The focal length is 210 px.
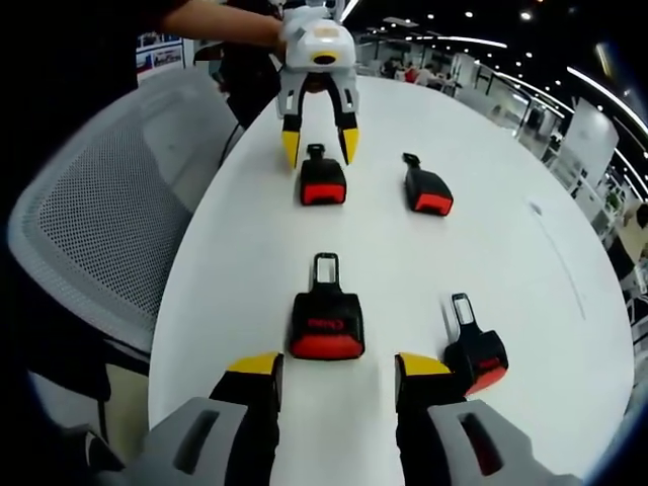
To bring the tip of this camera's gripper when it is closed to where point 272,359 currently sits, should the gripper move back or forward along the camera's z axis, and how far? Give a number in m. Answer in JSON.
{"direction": "back", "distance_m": 0.032}

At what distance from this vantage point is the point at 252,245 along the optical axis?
0.208 m

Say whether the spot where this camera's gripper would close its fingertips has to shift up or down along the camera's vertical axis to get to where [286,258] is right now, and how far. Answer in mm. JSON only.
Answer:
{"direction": "up", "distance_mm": 55}

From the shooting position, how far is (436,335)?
6.40 inches

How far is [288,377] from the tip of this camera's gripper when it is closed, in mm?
51

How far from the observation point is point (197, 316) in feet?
0.522

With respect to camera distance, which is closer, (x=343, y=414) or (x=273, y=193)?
(x=343, y=414)

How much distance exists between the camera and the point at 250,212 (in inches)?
9.29

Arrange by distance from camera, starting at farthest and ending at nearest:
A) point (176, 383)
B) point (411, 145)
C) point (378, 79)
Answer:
point (378, 79) > point (411, 145) > point (176, 383)

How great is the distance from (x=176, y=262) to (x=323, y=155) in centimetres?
26.2

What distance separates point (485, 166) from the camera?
14.85 inches

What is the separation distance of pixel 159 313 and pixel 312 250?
17.0 cm

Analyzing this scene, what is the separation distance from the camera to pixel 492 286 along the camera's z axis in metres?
0.194

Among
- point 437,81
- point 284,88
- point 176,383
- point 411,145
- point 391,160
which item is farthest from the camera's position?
point 437,81

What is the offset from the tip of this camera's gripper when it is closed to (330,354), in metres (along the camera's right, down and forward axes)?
(-0.005, 0.009, 0.010)

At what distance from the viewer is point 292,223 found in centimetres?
22.9

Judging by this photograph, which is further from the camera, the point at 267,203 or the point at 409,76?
the point at 409,76

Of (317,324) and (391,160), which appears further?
(391,160)

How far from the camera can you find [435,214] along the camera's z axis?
0.249 m

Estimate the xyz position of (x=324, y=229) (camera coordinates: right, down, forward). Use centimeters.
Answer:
(-0.8, -2.3, 22.6)

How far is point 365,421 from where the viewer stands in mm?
121

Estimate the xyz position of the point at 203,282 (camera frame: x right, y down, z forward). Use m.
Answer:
(-0.124, 0.030, 0.179)

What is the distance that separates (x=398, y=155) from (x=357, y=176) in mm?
117

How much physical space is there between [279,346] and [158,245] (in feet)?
0.698

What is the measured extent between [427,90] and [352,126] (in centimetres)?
139.9

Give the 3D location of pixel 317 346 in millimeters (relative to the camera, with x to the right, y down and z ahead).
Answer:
(-10, 63, 133)

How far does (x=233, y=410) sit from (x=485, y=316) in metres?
0.226
